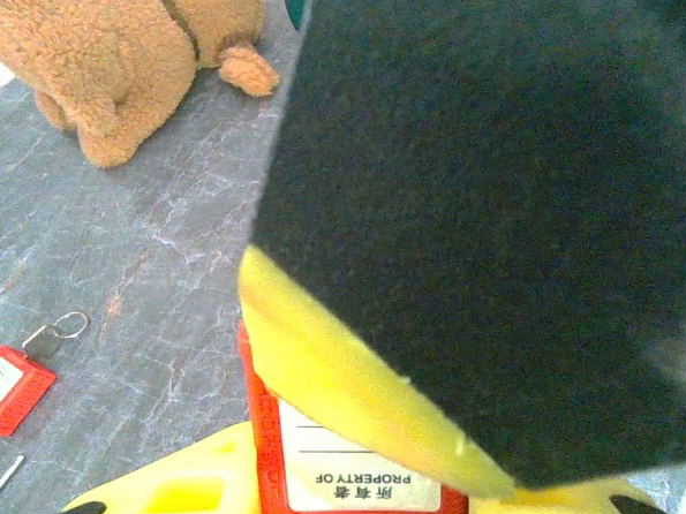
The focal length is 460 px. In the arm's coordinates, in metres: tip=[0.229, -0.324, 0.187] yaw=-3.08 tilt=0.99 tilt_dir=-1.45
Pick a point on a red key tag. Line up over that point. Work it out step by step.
Red key tag: pixel (357, 484)
Going straight down, the gripper lands at: (369, 445)
Error right in the picture ≈ 0.000 m
Error up in the picture ≈ -0.009 m
Picture right, in the arm's axes = (cos(yaw), sin(yaw)) = (cos(-3.08), sin(-3.08)) = (-0.998, -0.062)
Picture up, in the arm's axes = (-sin(yaw), cos(yaw)) = (0.062, -0.998)
Move = error right · picture right + error up · picture up = 0.000 · (-0.998, -0.062) + (-0.009) · (0.062, -0.998) = (-0.001, 0.009) m
Target = tip + move = (0.229, -0.324) + (-0.001, 0.009) = (0.228, -0.315) m
Distance to move = √((-0.001)² + 0.009²) = 0.009 m
Lined up to begin with (within 0.02 m)? 0.009 < 0.02, so yes
